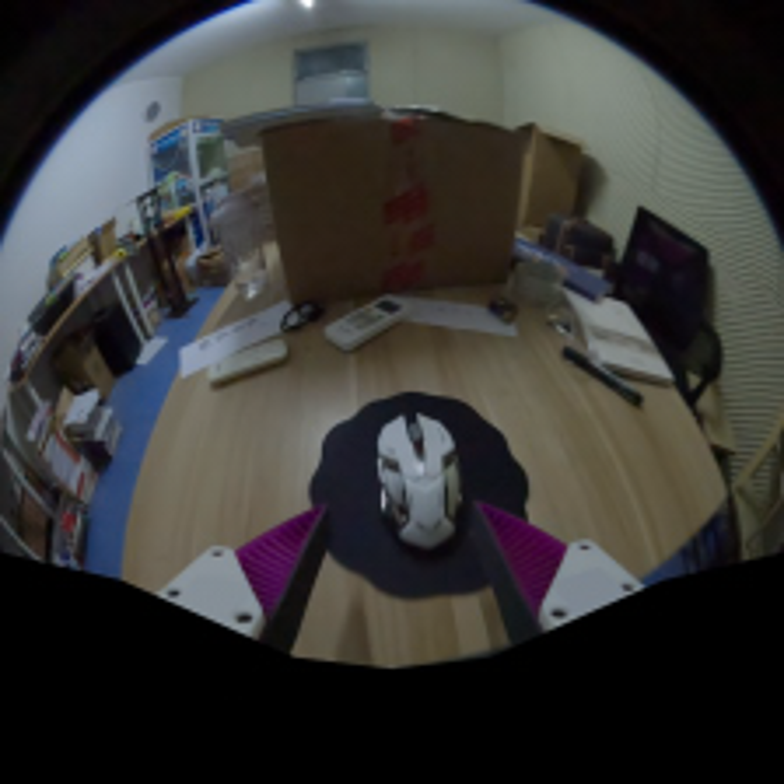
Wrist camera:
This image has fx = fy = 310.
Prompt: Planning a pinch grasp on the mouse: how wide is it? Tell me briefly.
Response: Edge to edge, the mouse spans 2.4 inches.

